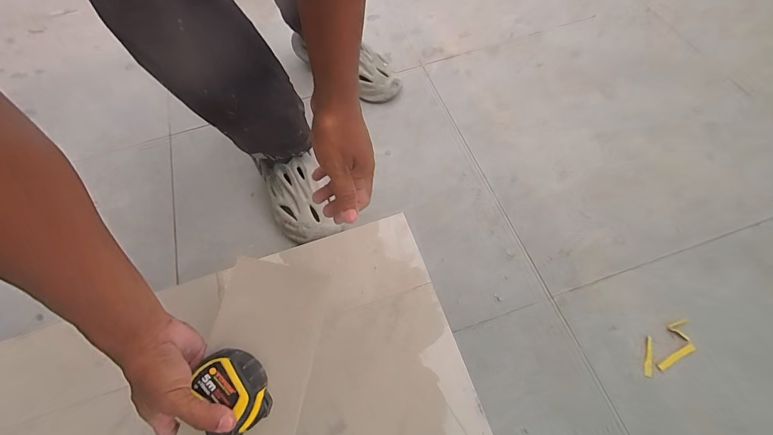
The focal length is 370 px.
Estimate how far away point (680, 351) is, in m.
0.57
